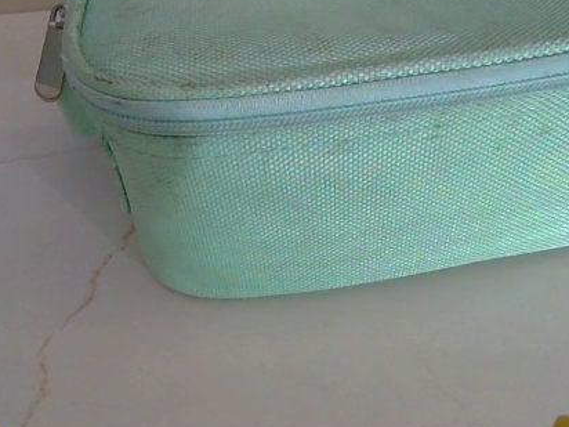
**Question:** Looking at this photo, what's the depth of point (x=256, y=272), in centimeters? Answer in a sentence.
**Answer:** Point (x=256, y=272) is at a depth of 18.9 cm.

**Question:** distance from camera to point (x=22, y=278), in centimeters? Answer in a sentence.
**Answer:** In this image, the depth of point (x=22, y=278) is roughly 21.4 cm.

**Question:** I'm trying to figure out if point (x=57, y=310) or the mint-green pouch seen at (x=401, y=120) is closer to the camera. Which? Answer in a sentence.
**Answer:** Between point (x=57, y=310) and the mint-green pouch seen at (x=401, y=120), the one closer to the camera is the mint-green pouch seen at (x=401, y=120).

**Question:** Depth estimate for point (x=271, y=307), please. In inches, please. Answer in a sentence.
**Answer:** From the viewpoint of this photo, point (x=271, y=307) is 7.8 in away.

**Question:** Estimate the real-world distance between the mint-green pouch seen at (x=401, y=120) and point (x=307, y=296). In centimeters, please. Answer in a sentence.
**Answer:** The estimated distance from point (x=307, y=296) to the mint-green pouch seen at (x=401, y=120) is 7.8 cm.

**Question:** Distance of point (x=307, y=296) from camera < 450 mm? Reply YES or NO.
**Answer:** YES

